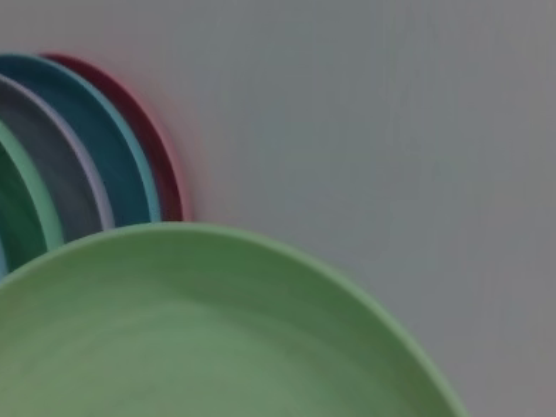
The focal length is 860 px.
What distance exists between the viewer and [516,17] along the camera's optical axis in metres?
0.411

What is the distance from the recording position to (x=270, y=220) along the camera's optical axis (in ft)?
1.627

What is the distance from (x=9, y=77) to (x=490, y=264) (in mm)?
282

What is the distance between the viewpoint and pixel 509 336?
1.484 ft

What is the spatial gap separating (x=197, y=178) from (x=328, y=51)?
113 mm

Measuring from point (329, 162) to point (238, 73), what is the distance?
0.238ft

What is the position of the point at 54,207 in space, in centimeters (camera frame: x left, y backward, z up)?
(10.9, -42.4, 0.1)

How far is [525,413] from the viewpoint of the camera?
45.9 cm

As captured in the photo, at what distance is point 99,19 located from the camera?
50.8 centimetres

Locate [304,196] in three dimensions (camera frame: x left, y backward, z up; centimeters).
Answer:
(-1.5, -48.3, 0.7)

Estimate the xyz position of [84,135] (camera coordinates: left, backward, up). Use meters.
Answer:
(0.106, -0.473, 0.040)

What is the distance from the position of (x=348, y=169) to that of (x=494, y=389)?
0.140m

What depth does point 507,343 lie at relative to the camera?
45.4cm

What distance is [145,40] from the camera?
500 millimetres

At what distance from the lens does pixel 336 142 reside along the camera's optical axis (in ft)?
1.528

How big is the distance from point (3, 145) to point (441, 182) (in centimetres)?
21.8

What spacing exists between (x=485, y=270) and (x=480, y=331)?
0.034 m

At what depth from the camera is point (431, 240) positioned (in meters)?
0.457
